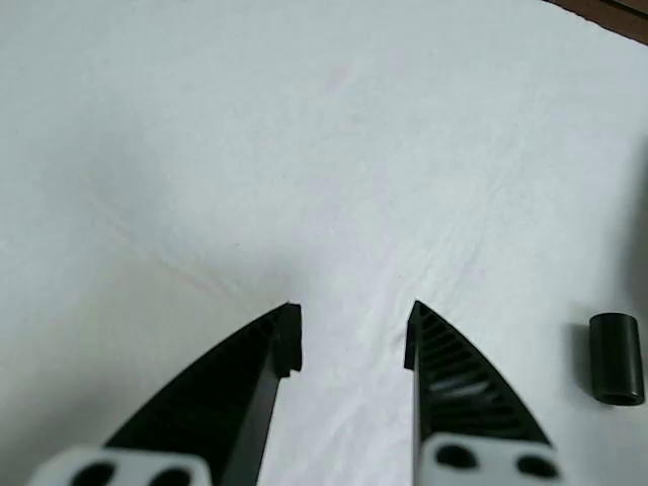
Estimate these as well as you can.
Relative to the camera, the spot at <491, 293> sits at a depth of 212mm.
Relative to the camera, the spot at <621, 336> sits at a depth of 189mm.
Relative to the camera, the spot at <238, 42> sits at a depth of 284mm.
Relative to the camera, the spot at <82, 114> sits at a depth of 241mm.
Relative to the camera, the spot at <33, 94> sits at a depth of 246mm.
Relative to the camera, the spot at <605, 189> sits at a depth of 253mm.
